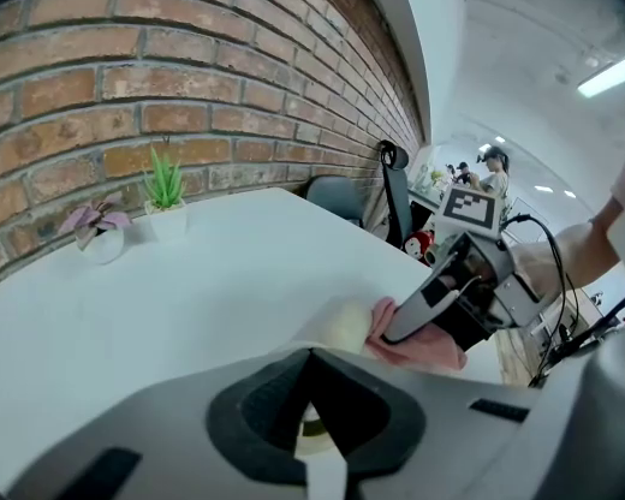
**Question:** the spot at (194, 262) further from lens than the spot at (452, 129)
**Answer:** no

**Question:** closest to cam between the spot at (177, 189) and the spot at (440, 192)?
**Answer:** the spot at (177, 189)

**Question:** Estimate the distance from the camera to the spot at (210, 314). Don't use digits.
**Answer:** fifteen centimetres

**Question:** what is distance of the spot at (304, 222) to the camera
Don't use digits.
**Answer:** thirty-six centimetres

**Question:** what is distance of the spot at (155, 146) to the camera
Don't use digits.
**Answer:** twenty-one centimetres

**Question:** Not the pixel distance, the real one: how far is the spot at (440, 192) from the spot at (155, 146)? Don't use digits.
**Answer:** two hundred eight centimetres

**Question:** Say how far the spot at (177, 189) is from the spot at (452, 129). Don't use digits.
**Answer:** two hundred ninety-six centimetres

